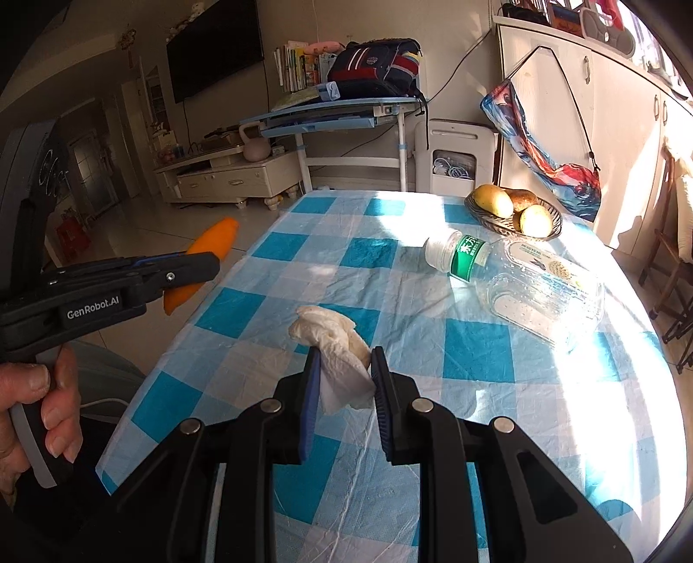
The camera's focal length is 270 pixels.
In this photo, of the crumpled white paper tissue at pixel (x=336, y=347) and the green label at pixel (x=467, y=257), the more distant one is the green label.
In this photo, of point (x=479, y=404) and point (x=473, y=80), the more distant one is point (x=473, y=80).
In this photo, of point (x=349, y=474) and point (x=219, y=249), the more distant one is point (x=219, y=249).
In this photo, of point (x=289, y=405) and point (x=186, y=133), the more distant one is point (x=186, y=133).
The camera depth at point (x=285, y=145) is 1.45 m.
Straight-line distance, the green label at pixel (x=467, y=257) to point (x=186, y=133): 2.80 m.
The 3D distance between point (x=219, y=249) and point (x=285, y=145) comes to 1.59 m.
